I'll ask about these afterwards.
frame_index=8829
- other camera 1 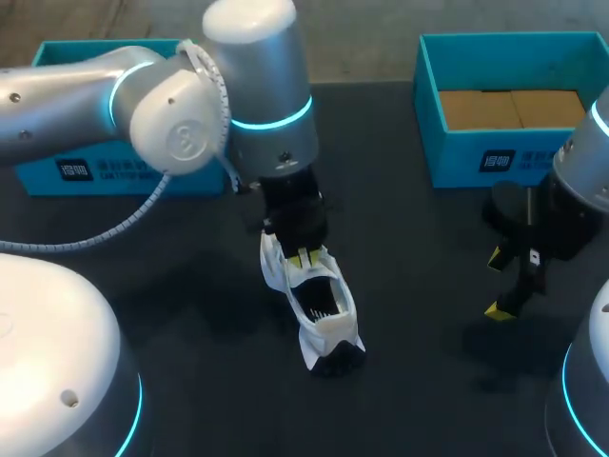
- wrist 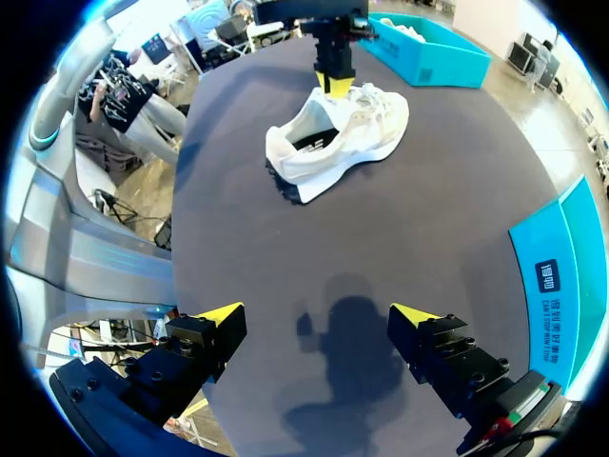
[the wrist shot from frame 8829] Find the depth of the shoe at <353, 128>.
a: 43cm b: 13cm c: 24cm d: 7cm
c
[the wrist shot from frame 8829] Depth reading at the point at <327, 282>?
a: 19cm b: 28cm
b
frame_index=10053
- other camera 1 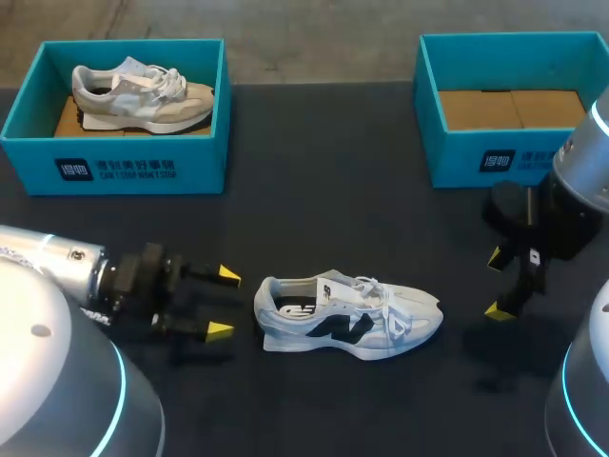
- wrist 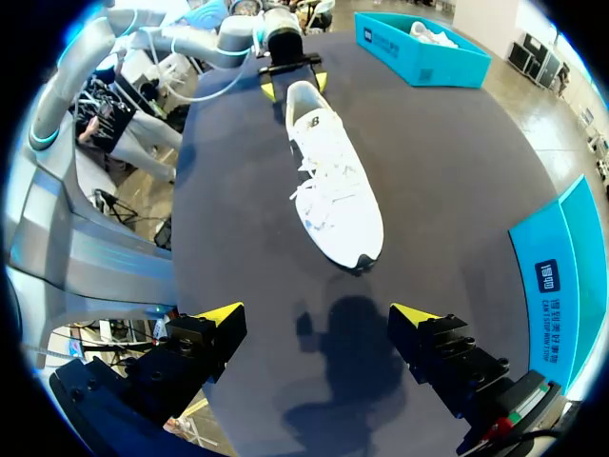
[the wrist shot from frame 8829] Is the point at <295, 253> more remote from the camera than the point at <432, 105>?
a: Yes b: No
b
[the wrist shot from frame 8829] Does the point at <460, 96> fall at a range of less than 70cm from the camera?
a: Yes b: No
a
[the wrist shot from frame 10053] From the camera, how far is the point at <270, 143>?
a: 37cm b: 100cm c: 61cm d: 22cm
a
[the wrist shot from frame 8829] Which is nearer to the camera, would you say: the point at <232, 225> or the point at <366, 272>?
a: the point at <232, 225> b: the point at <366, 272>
b
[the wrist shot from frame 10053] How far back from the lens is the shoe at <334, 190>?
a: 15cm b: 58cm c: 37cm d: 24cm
d
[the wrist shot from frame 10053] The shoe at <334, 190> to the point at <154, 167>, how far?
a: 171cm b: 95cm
a
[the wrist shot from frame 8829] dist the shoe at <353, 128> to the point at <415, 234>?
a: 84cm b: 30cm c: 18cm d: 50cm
c
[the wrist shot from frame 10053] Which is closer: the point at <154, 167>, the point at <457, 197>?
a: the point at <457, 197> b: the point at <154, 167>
a
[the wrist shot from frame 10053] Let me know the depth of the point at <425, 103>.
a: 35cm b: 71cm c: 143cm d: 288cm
a
